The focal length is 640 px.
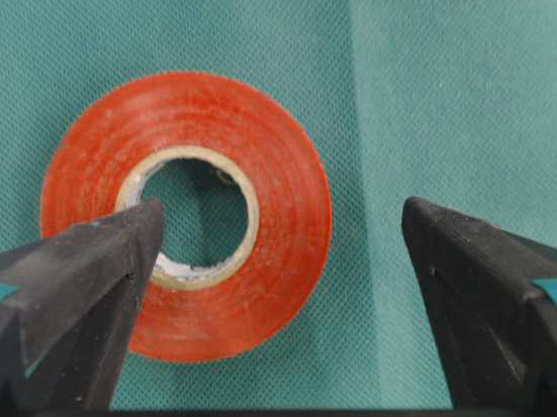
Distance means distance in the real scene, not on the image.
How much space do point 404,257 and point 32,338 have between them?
118 millimetres

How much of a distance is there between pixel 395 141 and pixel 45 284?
0.370ft

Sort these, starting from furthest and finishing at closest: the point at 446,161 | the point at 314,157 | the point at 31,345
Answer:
1. the point at 446,161
2. the point at 314,157
3. the point at 31,345

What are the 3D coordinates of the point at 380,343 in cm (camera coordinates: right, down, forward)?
(3.0, 4.0, 18.9)

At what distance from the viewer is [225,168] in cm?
16.7

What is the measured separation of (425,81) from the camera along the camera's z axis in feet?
0.604

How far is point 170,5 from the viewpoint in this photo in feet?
0.595

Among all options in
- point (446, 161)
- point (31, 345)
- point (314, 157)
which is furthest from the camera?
point (446, 161)

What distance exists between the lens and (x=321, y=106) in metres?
0.184

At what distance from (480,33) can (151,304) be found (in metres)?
0.119

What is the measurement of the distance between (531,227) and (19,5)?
16.1 centimetres

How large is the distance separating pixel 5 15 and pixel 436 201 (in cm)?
13.4

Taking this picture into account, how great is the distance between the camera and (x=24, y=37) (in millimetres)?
181

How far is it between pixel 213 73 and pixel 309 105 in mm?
29

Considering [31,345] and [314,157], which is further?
[314,157]

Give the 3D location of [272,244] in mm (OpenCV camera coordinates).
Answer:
(-2, 9, 167)

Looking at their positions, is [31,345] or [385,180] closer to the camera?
[31,345]

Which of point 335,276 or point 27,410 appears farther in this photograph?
point 335,276

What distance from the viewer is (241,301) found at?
0.169 meters

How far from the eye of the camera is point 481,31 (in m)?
0.183

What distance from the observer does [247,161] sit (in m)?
0.166

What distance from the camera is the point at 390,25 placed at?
183 mm

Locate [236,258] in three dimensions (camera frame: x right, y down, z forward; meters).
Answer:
(-0.011, 0.013, 0.168)
